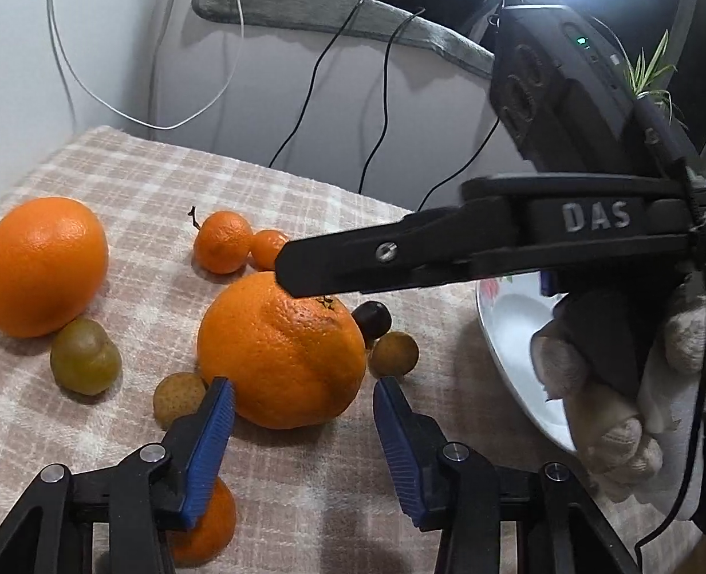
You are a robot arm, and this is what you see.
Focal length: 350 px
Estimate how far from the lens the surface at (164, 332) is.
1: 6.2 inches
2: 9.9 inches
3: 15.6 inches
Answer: 1
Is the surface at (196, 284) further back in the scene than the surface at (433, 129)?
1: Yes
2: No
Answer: 2
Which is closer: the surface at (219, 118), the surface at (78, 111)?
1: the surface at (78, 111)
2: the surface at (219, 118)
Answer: 1
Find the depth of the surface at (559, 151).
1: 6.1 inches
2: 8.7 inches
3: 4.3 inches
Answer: 3
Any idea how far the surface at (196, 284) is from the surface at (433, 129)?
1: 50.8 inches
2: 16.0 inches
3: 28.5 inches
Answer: 2
